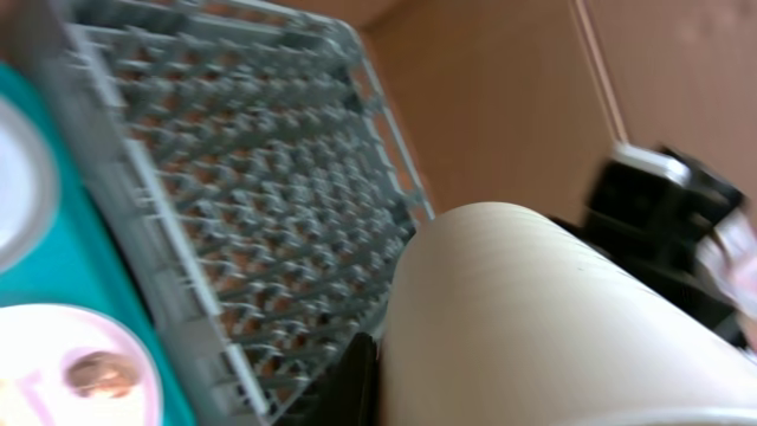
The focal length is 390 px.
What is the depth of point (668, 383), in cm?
4.3
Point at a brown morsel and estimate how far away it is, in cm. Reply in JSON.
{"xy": [103, 374], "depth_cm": 31.2}
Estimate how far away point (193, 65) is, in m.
0.49
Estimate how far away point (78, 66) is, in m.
0.31
